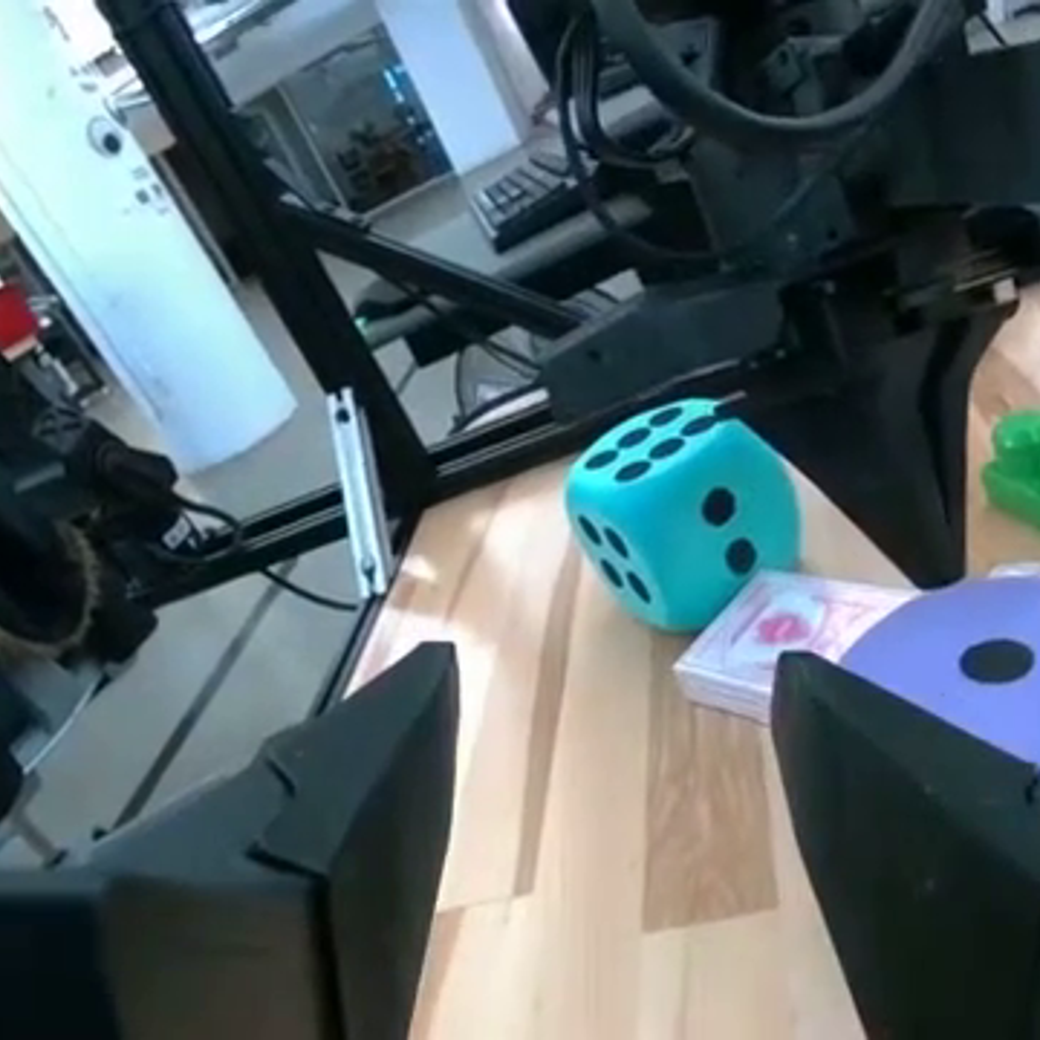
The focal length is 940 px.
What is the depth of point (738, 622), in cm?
39.1
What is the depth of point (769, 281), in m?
0.208
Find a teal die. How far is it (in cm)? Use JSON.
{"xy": [680, 481], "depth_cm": 39.9}
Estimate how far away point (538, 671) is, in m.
0.463
